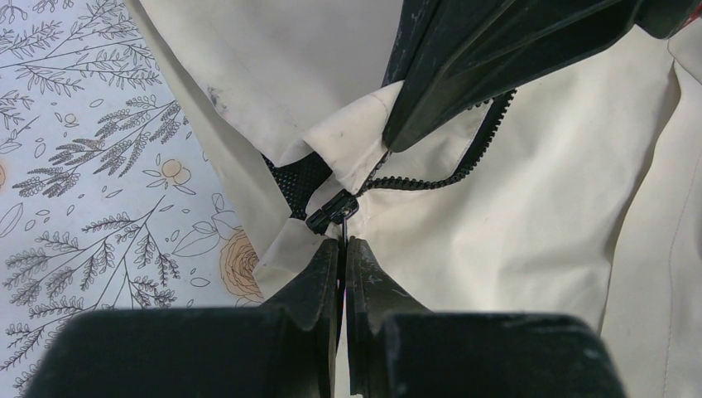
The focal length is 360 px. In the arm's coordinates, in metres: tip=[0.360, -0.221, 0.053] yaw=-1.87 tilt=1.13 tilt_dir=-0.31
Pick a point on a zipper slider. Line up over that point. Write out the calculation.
Zipper slider: pixel (339, 207)
Where the gripper would land: (347, 256)
Error right in the image: about -0.003 m
Error up in the image: about 0.013 m
Image right, in the arm's axes = (cos(yaw), sin(yaw)) = (cos(-1.87), sin(-1.87)) = (-0.295, -0.956)
Image up, in the arm's axes = (-sin(yaw), cos(yaw)) = (0.956, -0.295)
Move = error right * image right + error up * image up = -0.003 * (-0.295, -0.956) + 0.013 * (0.956, -0.295) = (0.013, -0.001) m
Target = tip + move = (0.360, -0.221) + (0.013, -0.001) = (0.373, -0.222) m
Distance to move = sqrt(0.013^2 + (-0.001)^2) = 0.013 m
Lined up already (within 0.02 m)? 0.013 < 0.02, so yes
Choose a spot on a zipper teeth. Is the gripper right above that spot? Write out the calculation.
Zipper teeth: pixel (388, 182)
Where the gripper would land: (347, 256)
Error right in the image: about 0.019 m
Error up in the image: about 0.031 m
Image right, in the arm's axes = (cos(yaw), sin(yaw)) = (cos(-1.87), sin(-1.87)) = (-0.295, -0.956)
Image up, in the arm's axes = (-sin(yaw), cos(yaw)) = (0.956, -0.295)
Move = error right * image right + error up * image up = 0.019 * (-0.295, -0.956) + 0.031 * (0.956, -0.295) = (0.024, -0.027) m
Target = tip + move = (0.360, -0.221) + (0.024, -0.027) = (0.384, -0.248) m
Distance to move = sqrt(0.024^2 + (-0.027)^2) = 0.036 m
Lined up (within 0.02 m)? 0.036 >= 0.02, so no
